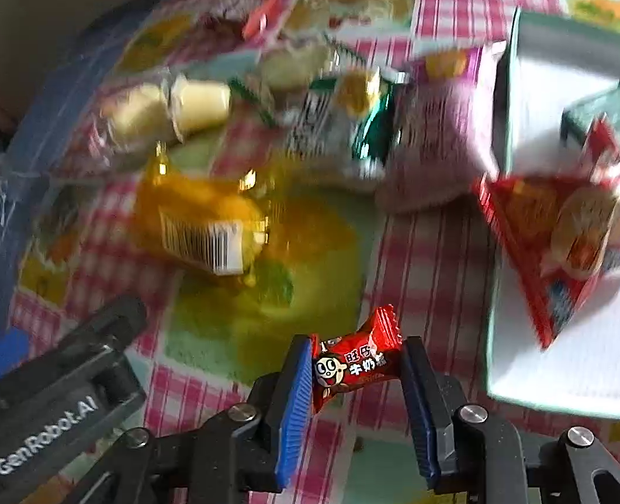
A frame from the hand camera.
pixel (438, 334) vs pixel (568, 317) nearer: pixel (568, 317)
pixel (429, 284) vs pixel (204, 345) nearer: pixel (429, 284)
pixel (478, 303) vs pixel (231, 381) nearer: pixel (478, 303)
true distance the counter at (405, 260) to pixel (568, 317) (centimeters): 8.1
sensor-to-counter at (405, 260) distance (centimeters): 16.9
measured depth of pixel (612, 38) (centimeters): 14.1
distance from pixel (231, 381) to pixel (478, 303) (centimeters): 13.1
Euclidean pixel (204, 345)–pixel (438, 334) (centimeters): 12.5
